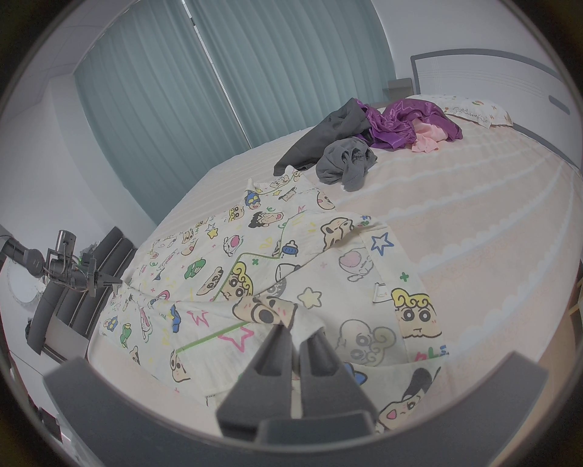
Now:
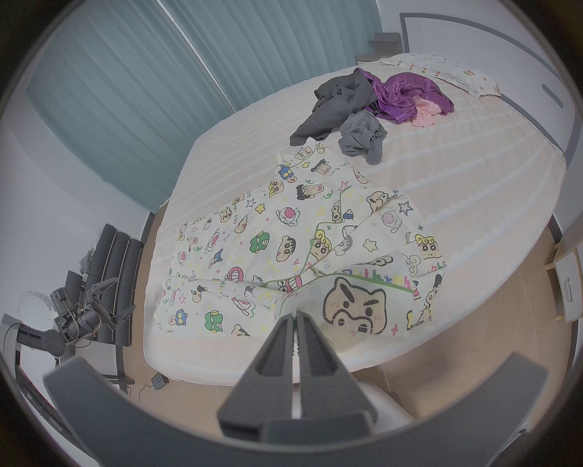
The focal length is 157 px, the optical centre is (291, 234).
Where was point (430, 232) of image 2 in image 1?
[422, 285]
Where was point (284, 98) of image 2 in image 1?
[292, 138]
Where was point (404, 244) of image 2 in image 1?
[367, 304]
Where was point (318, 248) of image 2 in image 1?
[233, 287]
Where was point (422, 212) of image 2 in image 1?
[410, 251]
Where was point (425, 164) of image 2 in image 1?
[423, 188]
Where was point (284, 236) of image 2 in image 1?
[218, 267]
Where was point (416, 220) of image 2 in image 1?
[398, 263]
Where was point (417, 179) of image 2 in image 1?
[409, 206]
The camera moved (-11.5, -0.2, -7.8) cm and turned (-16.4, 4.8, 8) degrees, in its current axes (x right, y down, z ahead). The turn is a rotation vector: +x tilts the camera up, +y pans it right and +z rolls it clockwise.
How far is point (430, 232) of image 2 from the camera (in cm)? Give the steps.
Match in image 1: (422, 285)
Lens distortion: too large to triangulate
Depth ≈ 19.6 cm
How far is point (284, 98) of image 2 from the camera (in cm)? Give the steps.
Match in image 1: (292, 138)
Lens distortion: too large to triangulate
Depth ≈ 73.9 cm
